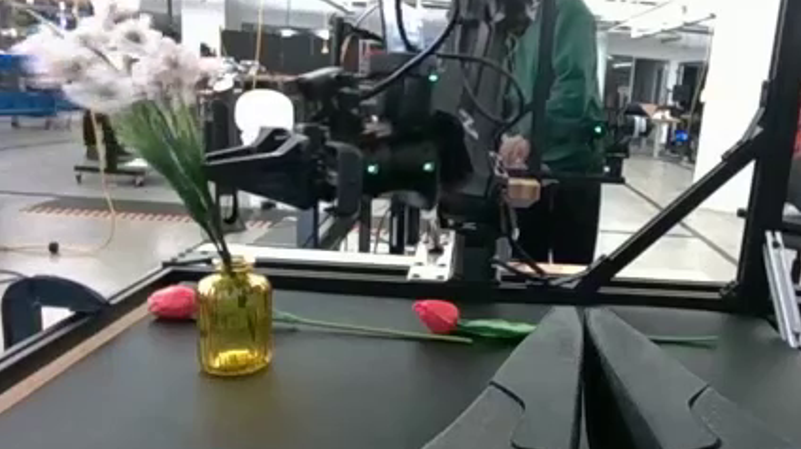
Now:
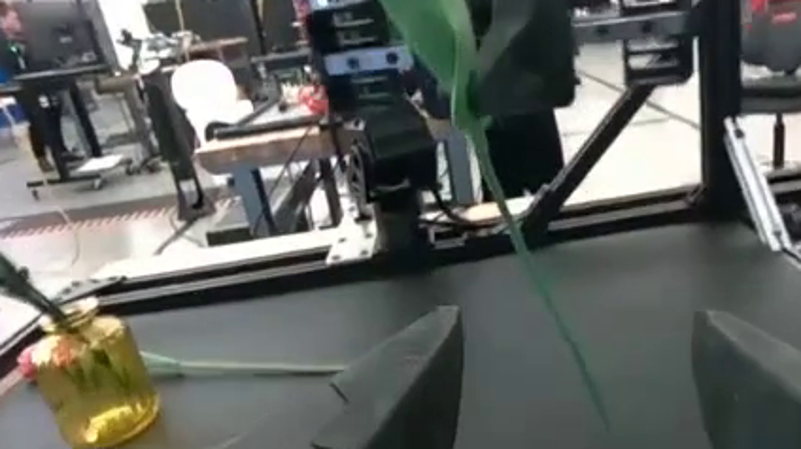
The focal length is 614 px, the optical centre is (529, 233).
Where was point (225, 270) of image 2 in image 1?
[318, 267]
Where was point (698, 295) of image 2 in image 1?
[724, 365]
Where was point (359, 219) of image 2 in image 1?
[433, 251]
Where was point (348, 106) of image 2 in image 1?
moved
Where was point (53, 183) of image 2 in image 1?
[98, 172]
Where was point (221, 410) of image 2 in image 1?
[323, 369]
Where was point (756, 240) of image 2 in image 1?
[777, 336]
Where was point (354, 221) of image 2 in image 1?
[427, 252]
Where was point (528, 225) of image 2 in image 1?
[584, 284]
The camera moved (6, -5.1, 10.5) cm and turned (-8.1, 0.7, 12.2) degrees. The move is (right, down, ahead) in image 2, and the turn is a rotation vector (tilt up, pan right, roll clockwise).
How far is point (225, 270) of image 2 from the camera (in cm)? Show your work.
Match in image 1: (318, 267)
Lens distortion: small
With the camera's turn undone = (318, 267) rotated by (8.1, -0.7, -12.2) degrees = (313, 225)
Parallax in x = 313 − 225 = 88 px
Pixels from centre = 313 − 529 = -216 px
Depth = (focal length × move right − pixels from centre × move ahead) ÷ parallax = (614 × 6 − (-216) × 10.5) ÷ 88 = (3684 − (-2268)) ÷ 88 = 5952 ÷ 88 = 67.6 cm
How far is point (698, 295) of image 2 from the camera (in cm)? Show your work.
Match in image 1: (724, 365)
Lens distortion: small
With the camera's turn undone = (724, 365) rotated by (8.1, -0.7, -12.2) degrees = (727, 234)
Parallax in y = 234 − 295 = -61 px
Pixels from centre = 234 − 233 = 1 px
Depth = (focal length × move down − pixels from centre × move ahead) ÷ parallax = (614 × (-5.1) − 1 × 10.5) ÷ (-61) = (-3131.4 − 10.5) ÷ (-61) = -3141.9 ÷ (-61) = 51.5 cm
